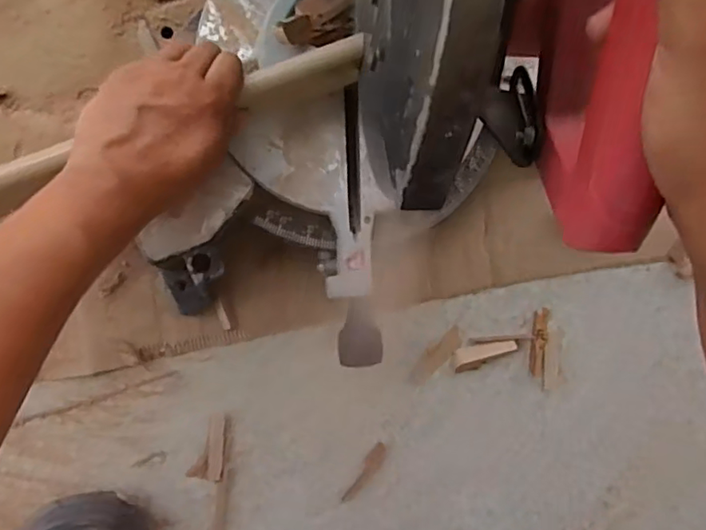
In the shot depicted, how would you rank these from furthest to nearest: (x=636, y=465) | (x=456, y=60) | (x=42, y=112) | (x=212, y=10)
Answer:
(x=636, y=465) > (x=42, y=112) > (x=212, y=10) > (x=456, y=60)

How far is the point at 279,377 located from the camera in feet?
1.865

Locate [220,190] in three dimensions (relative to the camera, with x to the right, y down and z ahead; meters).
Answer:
(-0.112, -0.063, 0.485)

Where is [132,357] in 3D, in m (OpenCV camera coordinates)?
(-0.207, 0.087, 0.540)

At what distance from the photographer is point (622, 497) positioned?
62.4cm

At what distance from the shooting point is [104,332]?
0.534 metres

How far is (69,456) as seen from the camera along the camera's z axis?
539 mm

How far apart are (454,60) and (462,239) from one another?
1.239ft

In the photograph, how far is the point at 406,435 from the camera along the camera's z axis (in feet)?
1.949

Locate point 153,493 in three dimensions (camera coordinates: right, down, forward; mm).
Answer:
(-190, 218, 548)

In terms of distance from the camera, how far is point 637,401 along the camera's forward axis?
62.7 cm

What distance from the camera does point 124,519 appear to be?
50.6 cm

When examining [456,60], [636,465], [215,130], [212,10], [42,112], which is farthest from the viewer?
[636,465]

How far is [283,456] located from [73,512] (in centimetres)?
18.8

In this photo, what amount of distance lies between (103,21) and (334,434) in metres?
0.452

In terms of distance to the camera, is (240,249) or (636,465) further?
(636,465)

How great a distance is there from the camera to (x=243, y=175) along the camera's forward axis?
486 millimetres

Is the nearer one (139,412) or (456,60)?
(456,60)

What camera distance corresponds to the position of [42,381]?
53.3 cm

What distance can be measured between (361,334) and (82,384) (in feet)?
0.878

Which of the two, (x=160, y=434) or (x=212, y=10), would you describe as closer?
(x=212, y=10)

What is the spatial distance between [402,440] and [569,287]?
241mm

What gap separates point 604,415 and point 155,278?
19.43 inches
